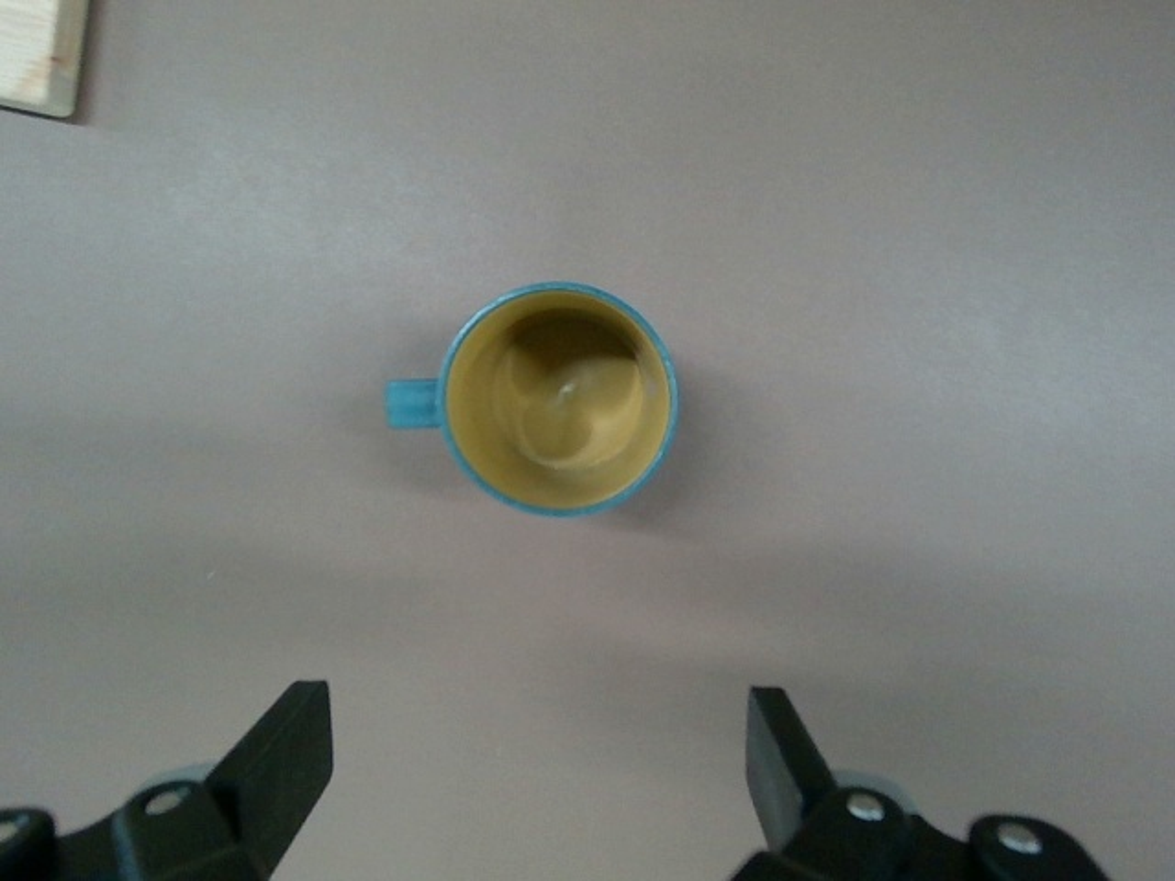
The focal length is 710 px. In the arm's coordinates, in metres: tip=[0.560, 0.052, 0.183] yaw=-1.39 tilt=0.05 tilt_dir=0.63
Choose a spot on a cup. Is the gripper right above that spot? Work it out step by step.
Cup: pixel (553, 395)
Where the gripper would land: (575, 539)
Offset right in the image ≈ -0.009 m
Offset up in the image ≈ 0.071 m
Image right, in the arm's axes = (cos(yaw), sin(yaw)) = (cos(-1.39), sin(-1.39)) = (0.180, -0.984)
Image up, in the arm's axes = (-sin(yaw), cos(yaw)) = (0.984, 0.180)
Move = offset right × image right + offset up × image up = -0.009 × (0.180, -0.984) + 0.071 × (0.984, 0.180) = (0.068, 0.022) m
Goal = tip + move = (0.560, 0.052) + (0.068, 0.022) = (0.628, 0.074) m
Length of the move = √(0.068² + 0.022²) = 0.071 m
Lined up (within 0.02 m)? 0.071 ≥ 0.02, so no
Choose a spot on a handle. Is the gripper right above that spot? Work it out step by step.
Handle: pixel (410, 399)
Where the gripper would land: (575, 539)
Offset right in the image ≈ -0.066 m
Offset up in the image ≈ 0.070 m
Image right, in the arm's axes = (cos(yaw), sin(yaw)) = (cos(-1.39), sin(-1.39)) = (0.180, -0.984)
Image up, in the arm's axes = (-sin(yaw), cos(yaw)) = (0.984, 0.180)
Move = offset right × image right + offset up × image up = -0.066 × (0.180, -0.984) + 0.070 × (0.984, 0.180) = (0.057, 0.078) m
Goal = tip + move = (0.560, 0.052) + (0.057, 0.078) = (0.617, 0.130) m
Length of the move = √(0.057² + 0.078²) = 0.097 m
Lined up (within 0.02 m)? 0.097 ≥ 0.02, so no
